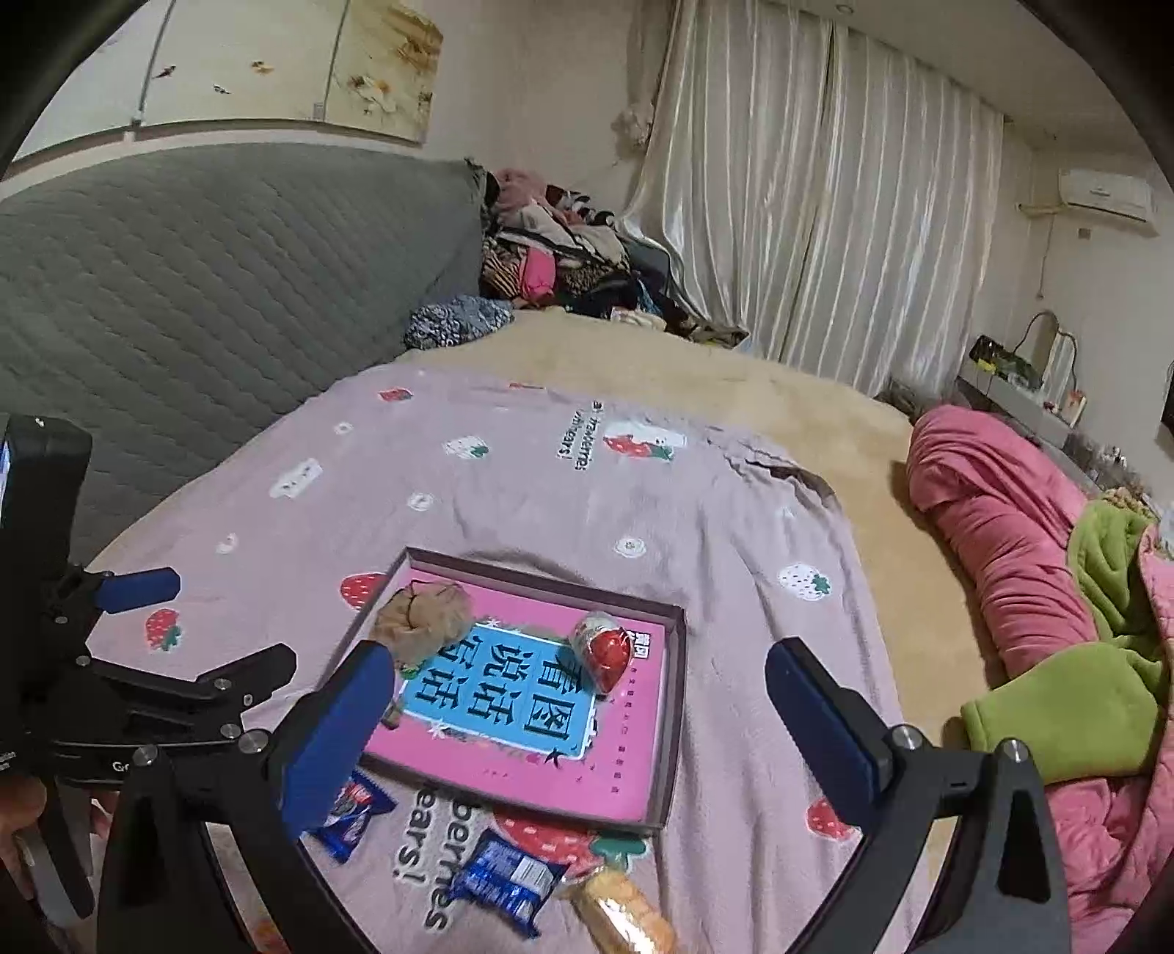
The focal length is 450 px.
Query: To stop the capsule at [604, 649] from being pushed sideways into the pouch, which side of the capsule at [604, 649] should a stopper go on, left or right, as the camera sees it?
Result: left
Query: If I exchange the positions of the capsule at [604, 649] and the pouch, which way does the capsule at [604, 649] travel in this photo, left or right?
Result: left
